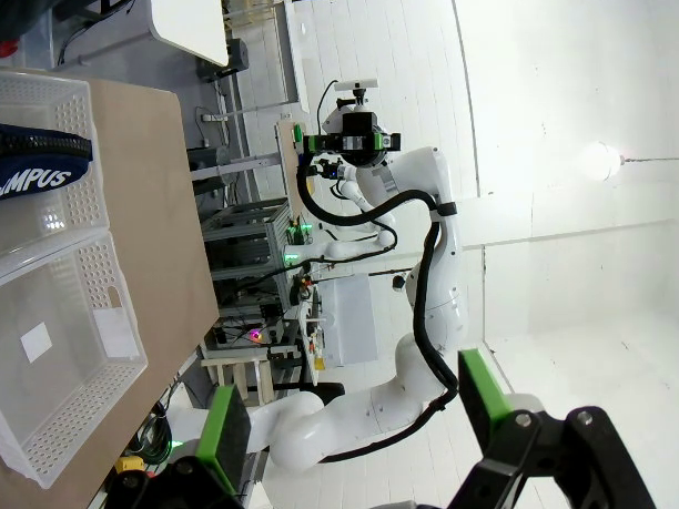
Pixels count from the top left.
Guess how far the point at 622,50 is from the lens.
1. 1.67 m
2. 3.40 m
3. 6.89 m
2
Who is nearer to the camera, the point at 647,433 or the point at 518,109?
1. the point at 518,109
2. the point at 647,433
2
The point at 265,340 further away than the point at 348,71?
1. No
2. Yes
1
I want to know how far the point at 504,369 is from the camera.
1. 0.62 m
2. 1.17 m
3. 4.19 m
4. 2.22 m
3
